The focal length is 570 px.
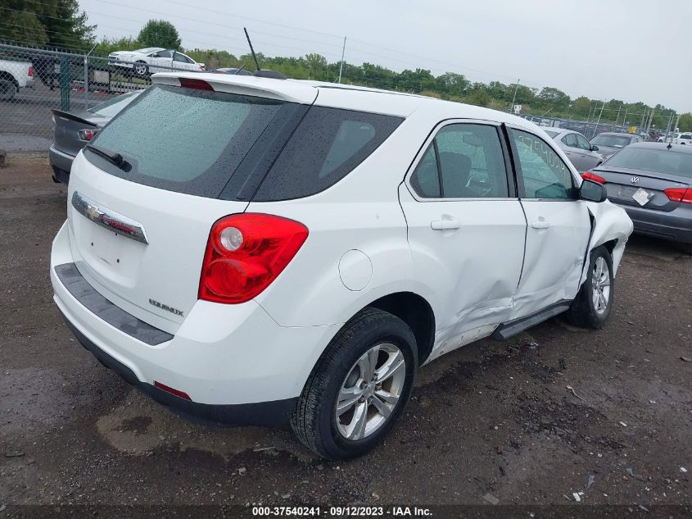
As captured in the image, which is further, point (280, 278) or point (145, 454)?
point (145, 454)

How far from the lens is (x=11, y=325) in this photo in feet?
12.8

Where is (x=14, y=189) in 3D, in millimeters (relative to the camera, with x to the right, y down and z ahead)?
(-4466, -937, 7656)

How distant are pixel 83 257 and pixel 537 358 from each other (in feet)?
10.5

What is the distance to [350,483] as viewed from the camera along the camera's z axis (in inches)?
106

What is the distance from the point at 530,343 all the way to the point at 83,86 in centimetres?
969

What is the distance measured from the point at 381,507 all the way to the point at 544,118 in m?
25.0

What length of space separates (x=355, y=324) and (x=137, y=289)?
956mm

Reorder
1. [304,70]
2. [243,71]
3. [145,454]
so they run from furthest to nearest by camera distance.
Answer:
1. [304,70]
2. [243,71]
3. [145,454]

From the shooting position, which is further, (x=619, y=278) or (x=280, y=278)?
(x=619, y=278)

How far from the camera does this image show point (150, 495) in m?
2.50

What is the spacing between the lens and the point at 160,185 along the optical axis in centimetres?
243

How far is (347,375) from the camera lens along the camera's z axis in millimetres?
2566

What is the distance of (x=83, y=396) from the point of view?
3.18 metres

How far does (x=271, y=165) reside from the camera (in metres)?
2.31

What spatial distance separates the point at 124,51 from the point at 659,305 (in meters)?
25.8

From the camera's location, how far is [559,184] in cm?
405

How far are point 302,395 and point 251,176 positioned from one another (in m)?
0.97

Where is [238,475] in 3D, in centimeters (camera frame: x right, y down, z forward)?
(-50, 101, 267)

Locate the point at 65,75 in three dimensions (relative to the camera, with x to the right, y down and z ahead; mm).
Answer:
(-5171, -3392, 10469)

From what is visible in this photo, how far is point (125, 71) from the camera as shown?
1212 cm

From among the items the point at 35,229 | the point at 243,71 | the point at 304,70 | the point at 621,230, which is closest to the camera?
the point at 243,71

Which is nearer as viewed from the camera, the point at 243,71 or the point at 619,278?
the point at 243,71
